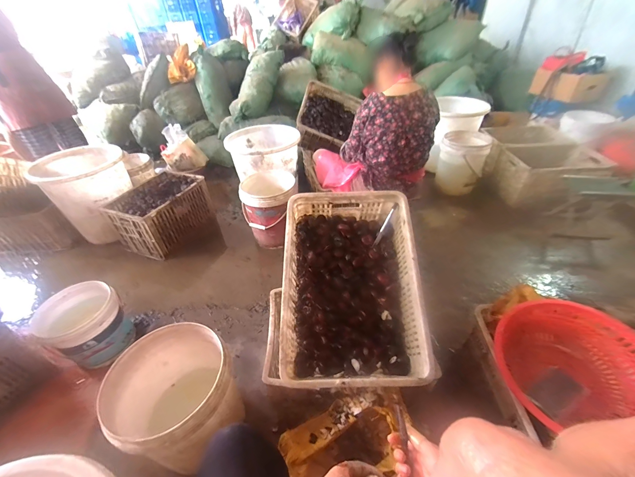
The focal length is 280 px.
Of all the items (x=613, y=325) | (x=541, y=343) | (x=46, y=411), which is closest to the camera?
(x=613, y=325)

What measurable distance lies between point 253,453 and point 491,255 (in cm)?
129.4

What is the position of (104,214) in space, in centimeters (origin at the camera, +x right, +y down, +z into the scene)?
(-119.6, -13.4, 155.9)

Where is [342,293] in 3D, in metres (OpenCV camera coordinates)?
(0.075, 0.163, 0.829)

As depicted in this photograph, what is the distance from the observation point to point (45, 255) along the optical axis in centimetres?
178.7

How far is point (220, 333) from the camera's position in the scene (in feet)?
3.989

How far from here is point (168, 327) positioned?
0.868 m

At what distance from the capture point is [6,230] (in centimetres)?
173.0

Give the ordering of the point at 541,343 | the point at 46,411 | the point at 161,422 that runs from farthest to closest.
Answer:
the point at 46,411
the point at 161,422
the point at 541,343

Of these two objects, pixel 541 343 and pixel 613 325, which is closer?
pixel 613 325

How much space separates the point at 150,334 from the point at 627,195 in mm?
2008

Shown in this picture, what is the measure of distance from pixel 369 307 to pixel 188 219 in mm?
1382

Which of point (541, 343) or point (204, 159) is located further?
point (204, 159)

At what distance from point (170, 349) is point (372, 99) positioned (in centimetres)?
127.2

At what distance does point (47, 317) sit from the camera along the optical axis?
105.4 centimetres

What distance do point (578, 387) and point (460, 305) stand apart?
1.565ft

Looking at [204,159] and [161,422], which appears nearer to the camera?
[161,422]

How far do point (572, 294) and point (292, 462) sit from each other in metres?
1.283

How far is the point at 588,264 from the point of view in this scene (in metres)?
1.237

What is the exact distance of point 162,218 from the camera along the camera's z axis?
61.90 inches

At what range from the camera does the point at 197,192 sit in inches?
70.45

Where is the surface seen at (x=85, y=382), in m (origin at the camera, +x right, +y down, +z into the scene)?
(-0.933, 0.578, 1.117)

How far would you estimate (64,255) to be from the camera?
1.653 metres
